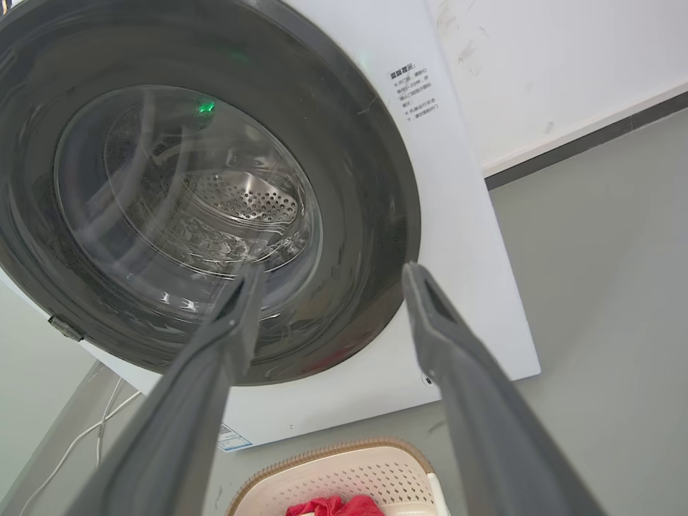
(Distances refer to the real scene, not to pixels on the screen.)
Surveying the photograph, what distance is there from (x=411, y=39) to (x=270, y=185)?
22.8cm

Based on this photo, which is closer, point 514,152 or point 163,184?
point 163,184

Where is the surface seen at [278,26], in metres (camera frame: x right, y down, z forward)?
(-0.049, -0.173, 0.260)

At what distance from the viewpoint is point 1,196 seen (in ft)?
1.18

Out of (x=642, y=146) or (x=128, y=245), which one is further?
(x=642, y=146)

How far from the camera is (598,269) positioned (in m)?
0.68

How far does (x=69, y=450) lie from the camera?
1.08 m

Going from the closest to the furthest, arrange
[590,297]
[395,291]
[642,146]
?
[395,291] → [590,297] → [642,146]

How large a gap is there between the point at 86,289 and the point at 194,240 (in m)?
0.15

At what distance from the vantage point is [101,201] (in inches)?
16.72

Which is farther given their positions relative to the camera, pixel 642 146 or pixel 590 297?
pixel 642 146

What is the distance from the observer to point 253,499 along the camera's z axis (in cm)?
50.9

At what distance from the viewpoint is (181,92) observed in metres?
0.32

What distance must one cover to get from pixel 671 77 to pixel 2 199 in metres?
1.34

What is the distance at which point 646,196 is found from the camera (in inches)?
29.57

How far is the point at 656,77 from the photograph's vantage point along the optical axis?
2.858 ft

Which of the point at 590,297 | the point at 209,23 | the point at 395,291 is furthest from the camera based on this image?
the point at 590,297

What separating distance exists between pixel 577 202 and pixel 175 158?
0.86 meters

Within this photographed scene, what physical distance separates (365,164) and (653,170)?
82.7 centimetres

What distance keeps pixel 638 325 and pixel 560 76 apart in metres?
0.64

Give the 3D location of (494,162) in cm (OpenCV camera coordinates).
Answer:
(41.7, -26.8, 100.9)

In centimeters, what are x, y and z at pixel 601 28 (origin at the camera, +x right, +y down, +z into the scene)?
(59.2, -52.9, 81.4)

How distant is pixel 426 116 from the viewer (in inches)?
13.17
